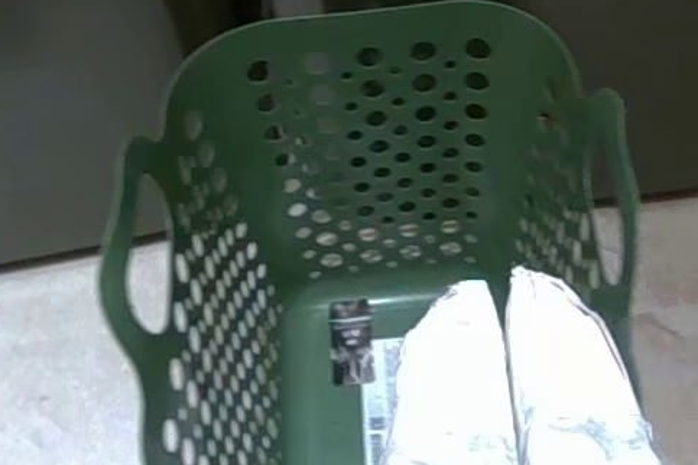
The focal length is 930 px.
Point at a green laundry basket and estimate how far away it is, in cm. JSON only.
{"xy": [379, 150], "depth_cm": 75.4}
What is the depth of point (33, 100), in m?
0.739
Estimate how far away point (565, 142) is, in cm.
63.3
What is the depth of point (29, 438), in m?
0.837
